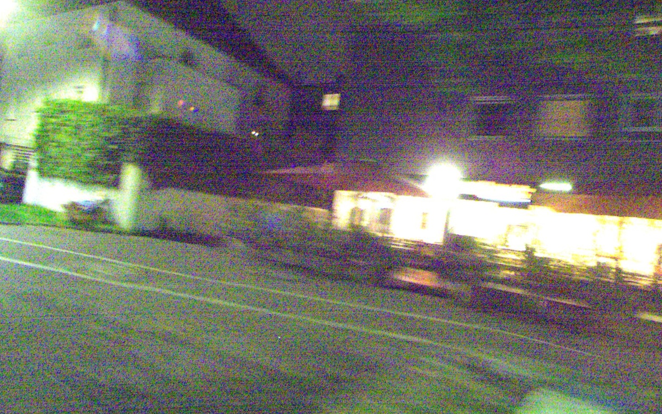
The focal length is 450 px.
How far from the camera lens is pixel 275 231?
12.2m

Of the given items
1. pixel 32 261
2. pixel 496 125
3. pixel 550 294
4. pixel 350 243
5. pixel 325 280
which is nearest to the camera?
pixel 32 261

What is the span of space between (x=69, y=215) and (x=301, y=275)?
24.3ft

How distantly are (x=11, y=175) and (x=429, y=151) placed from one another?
45.8 ft

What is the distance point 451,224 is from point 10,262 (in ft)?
37.6

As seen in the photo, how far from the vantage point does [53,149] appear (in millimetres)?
15269

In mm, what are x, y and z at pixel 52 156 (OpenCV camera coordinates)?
(-8879, -1546, 15127)

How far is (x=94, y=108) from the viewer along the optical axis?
14574 millimetres

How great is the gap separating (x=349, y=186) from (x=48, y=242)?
7.79 metres

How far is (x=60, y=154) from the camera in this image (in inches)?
592

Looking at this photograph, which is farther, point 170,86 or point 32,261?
point 170,86

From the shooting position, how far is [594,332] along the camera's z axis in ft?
25.8

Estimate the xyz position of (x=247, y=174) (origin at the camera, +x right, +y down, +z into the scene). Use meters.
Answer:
(-3.05, -1.18, 16.99)

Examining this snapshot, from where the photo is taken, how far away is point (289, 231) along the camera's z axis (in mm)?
11900

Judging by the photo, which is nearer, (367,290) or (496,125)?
(367,290)

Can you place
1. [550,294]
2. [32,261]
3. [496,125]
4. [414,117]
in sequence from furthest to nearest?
1. [496,125]
2. [414,117]
3. [550,294]
4. [32,261]

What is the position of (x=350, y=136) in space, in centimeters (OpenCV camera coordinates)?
(77, -259, 1713)

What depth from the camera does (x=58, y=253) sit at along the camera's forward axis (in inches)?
338

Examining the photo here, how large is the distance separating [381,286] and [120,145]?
8.95 metres

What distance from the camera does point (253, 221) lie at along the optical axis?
1255cm

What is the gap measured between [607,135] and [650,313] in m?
11.5

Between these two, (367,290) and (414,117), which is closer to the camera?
(367,290)

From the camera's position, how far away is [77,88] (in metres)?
18.7
